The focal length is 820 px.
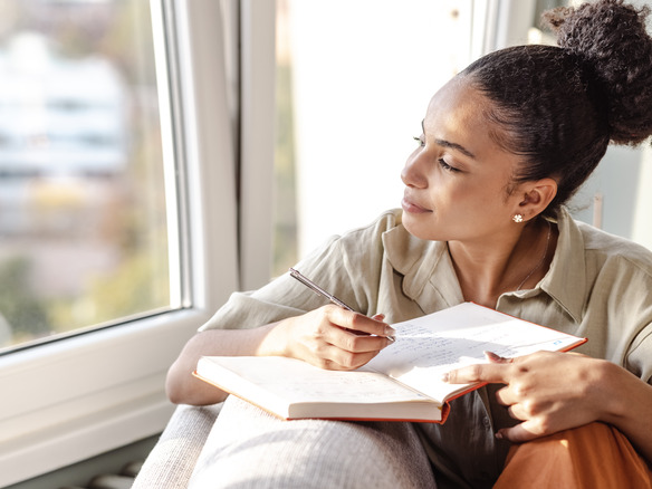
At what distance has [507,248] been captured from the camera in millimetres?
1421

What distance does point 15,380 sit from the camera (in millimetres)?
1662

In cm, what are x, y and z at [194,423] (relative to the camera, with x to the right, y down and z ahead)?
(-22, 30, 140)

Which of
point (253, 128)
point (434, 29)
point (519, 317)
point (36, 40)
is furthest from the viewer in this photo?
point (434, 29)

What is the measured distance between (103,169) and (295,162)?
53 cm

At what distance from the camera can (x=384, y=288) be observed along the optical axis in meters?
1.39

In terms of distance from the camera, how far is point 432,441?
1.37 metres

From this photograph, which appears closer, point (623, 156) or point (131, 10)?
point (131, 10)

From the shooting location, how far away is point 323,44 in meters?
2.12

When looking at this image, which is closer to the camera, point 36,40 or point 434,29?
point 36,40

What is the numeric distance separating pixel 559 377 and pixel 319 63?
1310 millimetres

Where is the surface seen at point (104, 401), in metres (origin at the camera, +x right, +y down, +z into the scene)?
(-0.49, 0.35, 1.84)

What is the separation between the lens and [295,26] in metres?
2.02

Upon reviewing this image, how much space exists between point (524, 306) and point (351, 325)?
406 millimetres

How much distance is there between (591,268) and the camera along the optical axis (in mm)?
1348

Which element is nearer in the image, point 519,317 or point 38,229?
point 519,317

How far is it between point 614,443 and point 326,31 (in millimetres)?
1398

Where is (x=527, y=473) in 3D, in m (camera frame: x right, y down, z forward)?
(0.25, 0.28, 1.00)

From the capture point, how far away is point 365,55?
2220mm

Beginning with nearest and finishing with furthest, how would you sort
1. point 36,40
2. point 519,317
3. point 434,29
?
point 519,317 < point 36,40 < point 434,29

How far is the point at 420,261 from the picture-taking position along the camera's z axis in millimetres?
1421

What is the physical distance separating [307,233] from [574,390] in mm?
1350

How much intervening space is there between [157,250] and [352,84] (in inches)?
27.3
